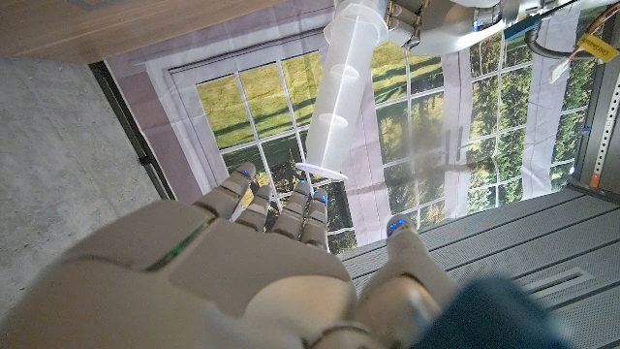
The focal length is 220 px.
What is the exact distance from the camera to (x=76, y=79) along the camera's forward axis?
557mm

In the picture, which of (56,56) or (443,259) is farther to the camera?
(443,259)

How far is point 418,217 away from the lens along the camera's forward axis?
34.31 inches

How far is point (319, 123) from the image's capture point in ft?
0.672

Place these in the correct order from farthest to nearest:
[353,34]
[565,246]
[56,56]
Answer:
[565,246] → [56,56] → [353,34]

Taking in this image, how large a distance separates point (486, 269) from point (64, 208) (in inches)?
81.58

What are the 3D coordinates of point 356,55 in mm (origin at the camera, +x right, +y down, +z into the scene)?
(40, -111, 206)

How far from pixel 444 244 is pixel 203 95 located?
188.4 centimetres

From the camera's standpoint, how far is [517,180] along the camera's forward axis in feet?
2.877

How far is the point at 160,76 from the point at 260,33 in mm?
308

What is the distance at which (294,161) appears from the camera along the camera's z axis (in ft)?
2.468

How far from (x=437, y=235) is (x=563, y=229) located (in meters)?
0.805

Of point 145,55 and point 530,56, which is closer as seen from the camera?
point 145,55

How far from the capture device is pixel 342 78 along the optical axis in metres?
0.201

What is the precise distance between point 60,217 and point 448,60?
3.485 feet

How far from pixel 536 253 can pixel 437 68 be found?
5.200 ft

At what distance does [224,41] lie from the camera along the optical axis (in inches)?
24.10

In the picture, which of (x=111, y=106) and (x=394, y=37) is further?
(x=111, y=106)

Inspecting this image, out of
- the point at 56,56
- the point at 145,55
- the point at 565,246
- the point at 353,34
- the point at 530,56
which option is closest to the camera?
the point at 353,34

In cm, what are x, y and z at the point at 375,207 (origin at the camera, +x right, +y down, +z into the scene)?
(23.5, 9.1, 82.9)

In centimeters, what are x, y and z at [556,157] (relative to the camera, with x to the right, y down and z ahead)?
(97.9, -9.2, 87.5)

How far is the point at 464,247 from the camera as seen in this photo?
5.467ft

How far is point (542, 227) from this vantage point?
1.620 meters
